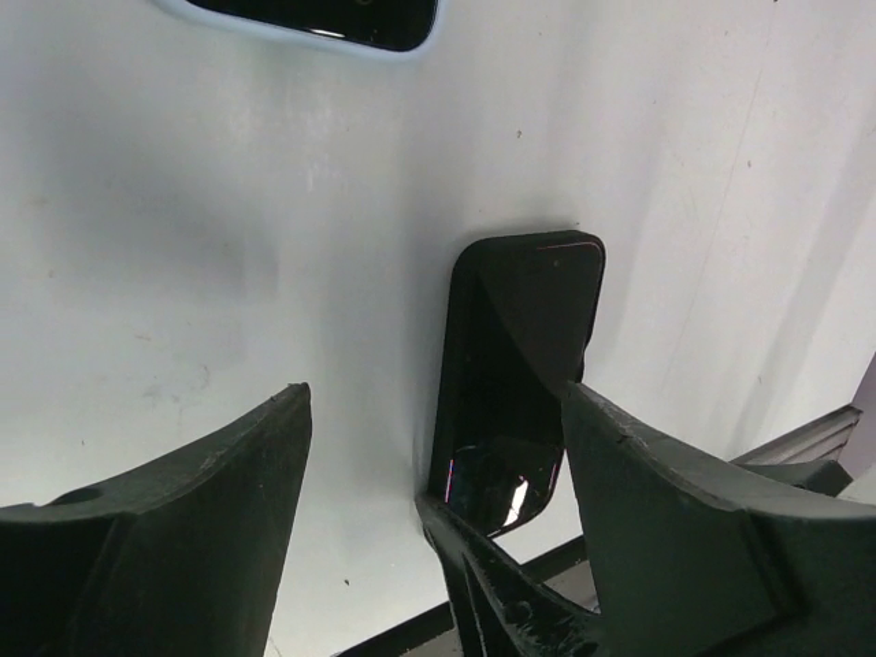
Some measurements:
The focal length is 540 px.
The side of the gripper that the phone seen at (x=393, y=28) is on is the left.
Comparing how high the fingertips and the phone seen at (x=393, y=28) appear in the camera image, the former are lower.
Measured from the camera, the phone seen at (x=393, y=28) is 14.0 cm away.
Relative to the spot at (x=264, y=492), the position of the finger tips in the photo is higher.
